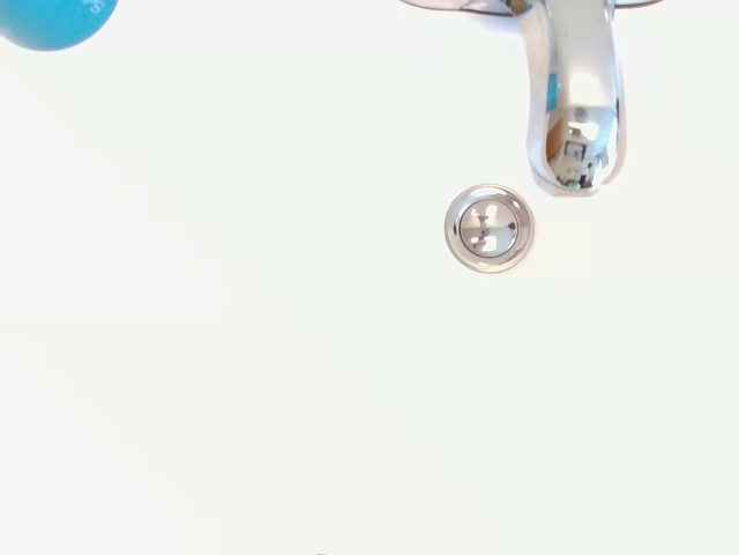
Depth estimate for the point at (x=298, y=190), please. I need it in m. The camera is 0.425 m from the point at (x=298, y=190).
What distance is the point at (x=356, y=93) from the camera at in m? Estimated at 0.427 m.
What depth would a depth sensor at the camera report for the point at (x=330, y=194) in m? About 0.424 m from the camera.
I'd like the distance from the camera to the point at (x=400, y=158). I need it in m. 0.424 m from the camera.
For the log: distance between the point at (x=400, y=158) and the point at (x=312, y=189) in m? It's about 0.057 m.
Guess how far the point at (x=345, y=320) is from the lens. I need it in m. Estimated at 0.420 m.
